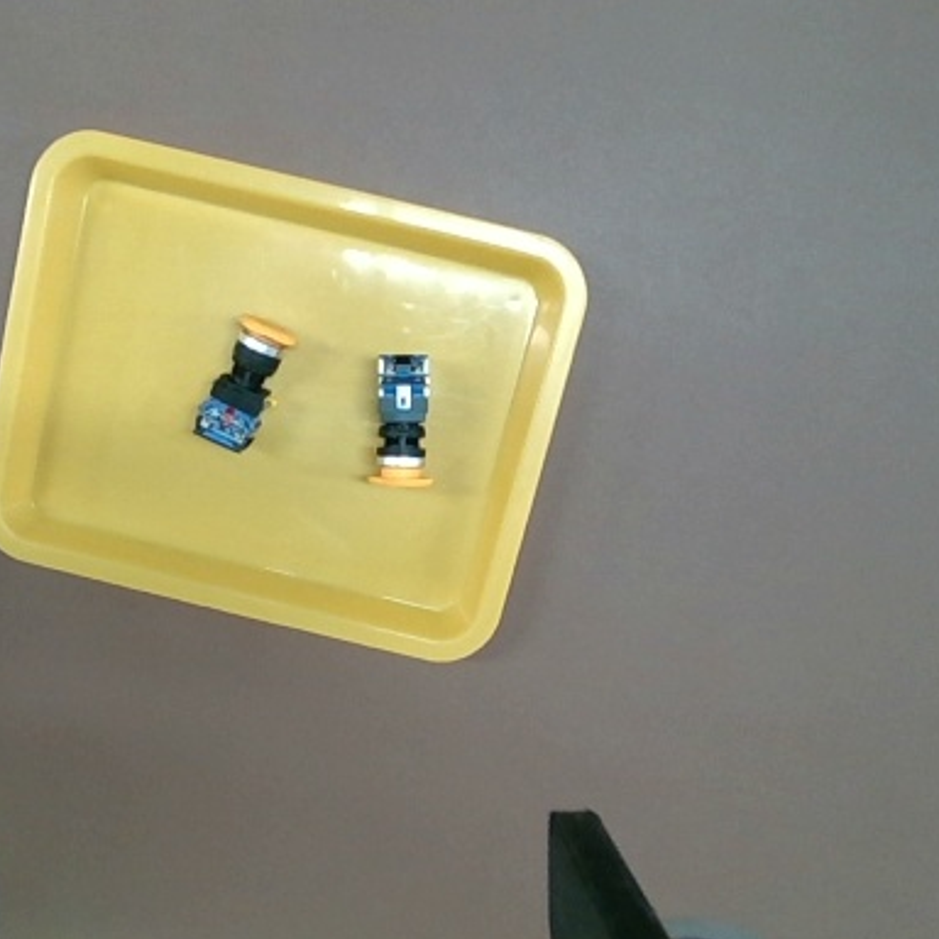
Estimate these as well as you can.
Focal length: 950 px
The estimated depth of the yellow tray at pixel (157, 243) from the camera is fifty-eight centimetres.
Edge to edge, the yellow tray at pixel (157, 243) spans thirty-three centimetres.
